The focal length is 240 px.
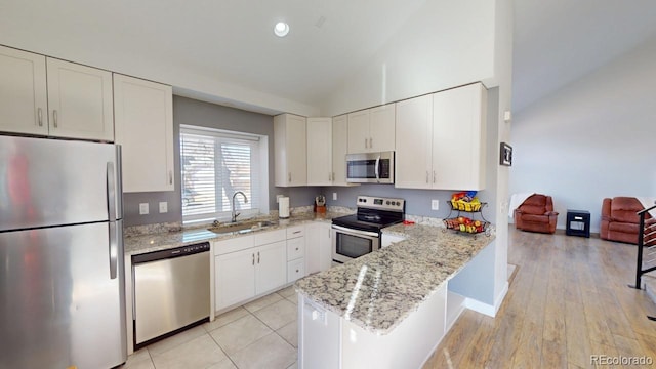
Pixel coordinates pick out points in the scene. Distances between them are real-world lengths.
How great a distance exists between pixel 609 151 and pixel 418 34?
20.8ft

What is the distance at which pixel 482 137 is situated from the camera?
93.9 inches

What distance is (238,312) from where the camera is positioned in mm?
2674

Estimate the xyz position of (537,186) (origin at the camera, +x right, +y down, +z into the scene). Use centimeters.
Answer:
(576, 4, 671)

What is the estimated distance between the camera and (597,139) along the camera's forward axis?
230 inches

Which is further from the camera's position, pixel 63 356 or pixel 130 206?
pixel 130 206

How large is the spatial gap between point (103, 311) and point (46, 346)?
306mm

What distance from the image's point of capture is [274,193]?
3699mm

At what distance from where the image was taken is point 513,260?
14.0ft

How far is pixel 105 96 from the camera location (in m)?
2.08

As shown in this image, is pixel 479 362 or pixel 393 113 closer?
pixel 479 362

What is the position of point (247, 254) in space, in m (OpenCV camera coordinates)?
(-0.90, 0.79, 2.74)

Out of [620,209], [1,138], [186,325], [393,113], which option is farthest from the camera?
[620,209]

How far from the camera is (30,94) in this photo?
1.76 metres

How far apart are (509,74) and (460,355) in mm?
3040

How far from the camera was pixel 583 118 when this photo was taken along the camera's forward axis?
5.96 m

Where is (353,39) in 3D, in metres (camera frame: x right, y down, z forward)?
(0.30, -1.71, 2.88)

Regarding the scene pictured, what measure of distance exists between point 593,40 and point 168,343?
7.76 m

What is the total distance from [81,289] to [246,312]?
144 cm

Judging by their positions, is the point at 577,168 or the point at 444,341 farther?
the point at 577,168

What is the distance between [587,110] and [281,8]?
7615 millimetres

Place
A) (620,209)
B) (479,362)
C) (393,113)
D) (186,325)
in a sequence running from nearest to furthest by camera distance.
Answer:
(479,362)
(186,325)
(393,113)
(620,209)

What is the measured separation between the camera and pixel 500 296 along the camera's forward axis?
9.27 feet
